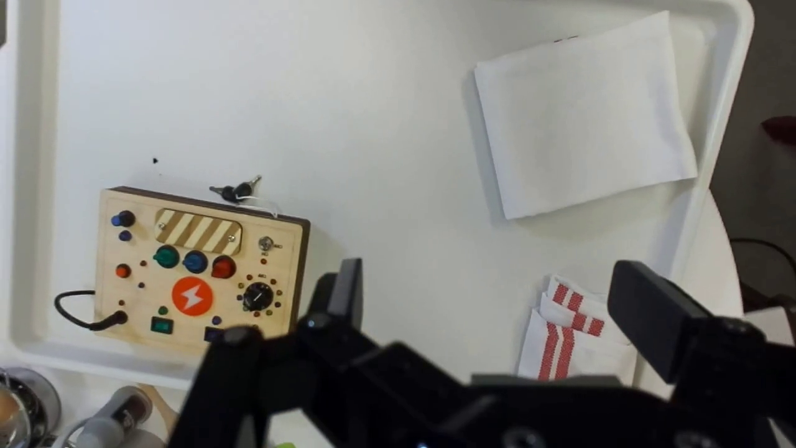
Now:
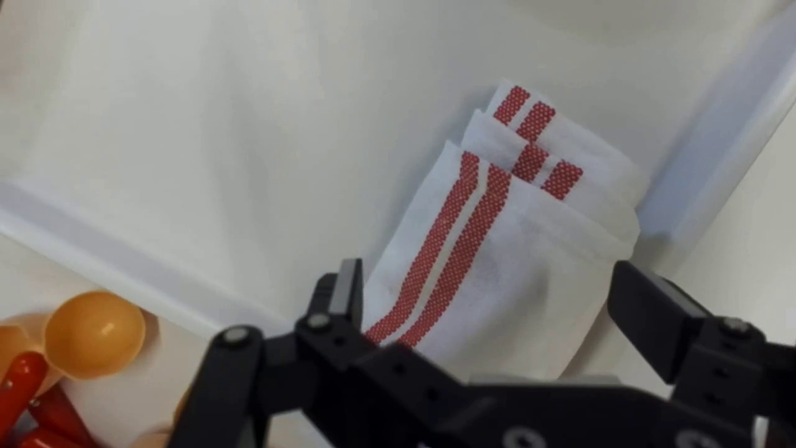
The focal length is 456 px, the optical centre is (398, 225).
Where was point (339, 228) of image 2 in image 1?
[495, 364]
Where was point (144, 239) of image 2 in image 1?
hidden
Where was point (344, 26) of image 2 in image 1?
[469, 271]
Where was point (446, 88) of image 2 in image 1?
[528, 283]
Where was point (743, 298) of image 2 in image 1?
hidden
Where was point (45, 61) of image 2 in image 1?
hidden
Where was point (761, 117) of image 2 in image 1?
[686, 256]
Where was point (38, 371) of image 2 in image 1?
out of view
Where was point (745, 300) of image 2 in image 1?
hidden
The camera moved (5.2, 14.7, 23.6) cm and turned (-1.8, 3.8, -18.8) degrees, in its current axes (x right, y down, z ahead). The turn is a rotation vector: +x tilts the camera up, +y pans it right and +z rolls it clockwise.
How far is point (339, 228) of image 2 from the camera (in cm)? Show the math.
In image 1: (495, 364)
Lens distortion: small
With the camera's turn undone = (495, 364) rotated by (1.8, -3.8, 18.8) degrees = (417, 366)
Parallax in y = 366 − 228 = 138 px
Pixels from centre = 366 − 225 = 141 px
Depth = (focal length × move down − pixels from centre × move ahead) ÷ parallax = (456 × 14.7 − 141 × 23.6) ÷ 138 = (6703.2 − 3327.6) ÷ 138 = 3375.6 ÷ 138 = 24.5 cm
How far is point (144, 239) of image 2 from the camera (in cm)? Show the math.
In image 1: hidden, so can't triangulate
Depth ≈ 25.1 cm
